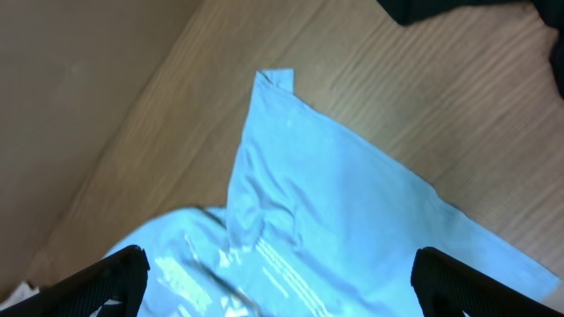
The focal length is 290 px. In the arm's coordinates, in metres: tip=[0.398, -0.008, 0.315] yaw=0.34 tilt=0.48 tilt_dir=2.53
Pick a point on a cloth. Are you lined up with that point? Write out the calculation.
Cloth: pixel (308, 246)
Where the gripper would land: (346, 172)
Offset right in the picture ≈ -0.052 m
Offset up in the picture ≈ -0.112 m
Picture right, in the arm's axes = (cos(yaw), sin(yaw)) = (cos(0.34), sin(0.34)) = (0.943, 0.333)
Picture up, in the arm's axes = (-sin(yaw), cos(yaw)) = (-0.333, 0.943)
Move = offset right × picture right + offset up × picture up = -0.052 × (0.943, 0.333) + (-0.112) × (-0.333, 0.943) = (-0.012, -0.123) m
Goal = tip + move = (0.398, -0.008) + (-0.012, -0.123) = (0.386, -0.131) m
Distance to move = √((-0.012)² + (-0.123)²) = 0.124 m
Lined up (within 0.02 m)? 0.124 ≥ 0.02, so no
